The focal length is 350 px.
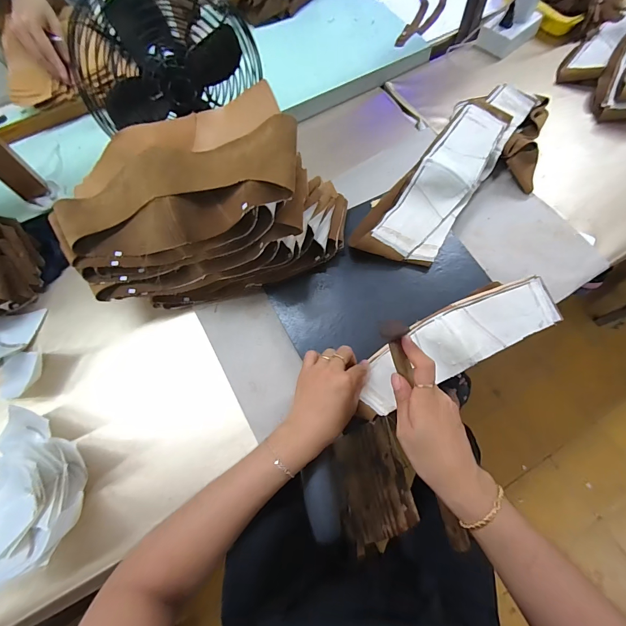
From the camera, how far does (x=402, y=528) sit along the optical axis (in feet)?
1.970

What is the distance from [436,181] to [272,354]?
36.3 centimetres

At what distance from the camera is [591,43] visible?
26.91 inches

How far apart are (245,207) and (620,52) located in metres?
0.782

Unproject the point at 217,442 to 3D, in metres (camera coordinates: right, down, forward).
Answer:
(-0.132, 0.180, 0.482)

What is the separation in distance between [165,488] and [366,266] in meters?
0.417

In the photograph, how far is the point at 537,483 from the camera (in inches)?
41.61

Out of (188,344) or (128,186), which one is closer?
(128,186)

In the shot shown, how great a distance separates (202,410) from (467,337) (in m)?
0.383

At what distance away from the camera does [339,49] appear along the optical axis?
27.19 inches

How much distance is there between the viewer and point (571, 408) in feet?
3.681

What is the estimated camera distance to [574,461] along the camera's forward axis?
1.065m

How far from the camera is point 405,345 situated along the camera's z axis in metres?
0.357

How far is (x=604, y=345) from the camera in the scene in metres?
1.160

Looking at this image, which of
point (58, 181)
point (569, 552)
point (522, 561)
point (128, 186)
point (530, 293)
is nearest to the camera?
point (522, 561)

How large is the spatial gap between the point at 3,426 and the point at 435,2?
44.83 inches

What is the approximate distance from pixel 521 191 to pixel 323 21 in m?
0.553

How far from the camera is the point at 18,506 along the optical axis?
423mm

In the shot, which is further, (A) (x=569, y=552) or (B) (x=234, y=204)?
(A) (x=569, y=552)

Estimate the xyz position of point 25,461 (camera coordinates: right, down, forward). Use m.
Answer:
(-0.363, 0.187, 0.442)

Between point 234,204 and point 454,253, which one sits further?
point 454,253

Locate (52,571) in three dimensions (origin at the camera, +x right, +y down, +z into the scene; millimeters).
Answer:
(-302, 300, 407)

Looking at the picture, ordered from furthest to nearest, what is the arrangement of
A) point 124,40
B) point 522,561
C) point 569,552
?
point 569,552 > point 124,40 > point 522,561
